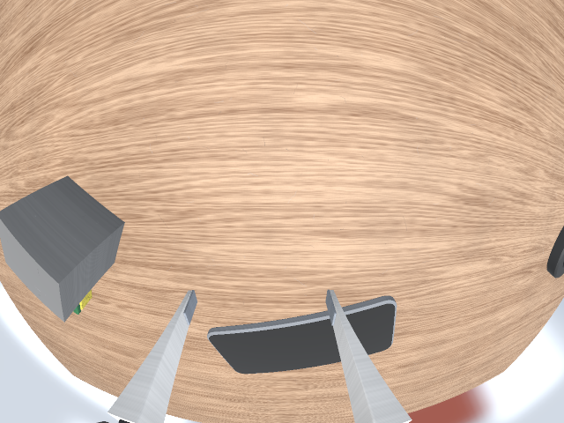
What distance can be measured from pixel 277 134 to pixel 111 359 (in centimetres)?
37.1

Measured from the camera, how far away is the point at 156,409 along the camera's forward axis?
69 millimetres

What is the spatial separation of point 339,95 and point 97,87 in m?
0.14

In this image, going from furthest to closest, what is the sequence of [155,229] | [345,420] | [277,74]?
1. [345,420]
2. [155,229]
3. [277,74]

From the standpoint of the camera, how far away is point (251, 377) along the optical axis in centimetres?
20.9

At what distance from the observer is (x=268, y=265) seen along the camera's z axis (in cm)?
14.3

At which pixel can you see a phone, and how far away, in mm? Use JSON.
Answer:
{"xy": [303, 338], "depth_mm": 163}

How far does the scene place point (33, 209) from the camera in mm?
81

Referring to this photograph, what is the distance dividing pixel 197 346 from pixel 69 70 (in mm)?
252

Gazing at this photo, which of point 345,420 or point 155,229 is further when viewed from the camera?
point 345,420

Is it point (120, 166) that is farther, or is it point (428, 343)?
point (428, 343)

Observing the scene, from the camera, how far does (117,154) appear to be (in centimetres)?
11.4

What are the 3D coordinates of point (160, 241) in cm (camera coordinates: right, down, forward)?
(-7.9, 2.0, 13.8)

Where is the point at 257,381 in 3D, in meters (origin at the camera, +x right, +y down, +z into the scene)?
(-0.027, 0.191, 0.213)

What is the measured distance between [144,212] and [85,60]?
0.367 feet

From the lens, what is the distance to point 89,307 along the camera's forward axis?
17.6 centimetres

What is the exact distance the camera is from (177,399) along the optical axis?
266 millimetres

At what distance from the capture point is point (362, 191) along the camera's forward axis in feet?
0.40

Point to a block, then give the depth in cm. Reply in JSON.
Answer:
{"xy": [60, 243], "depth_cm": 8.5}
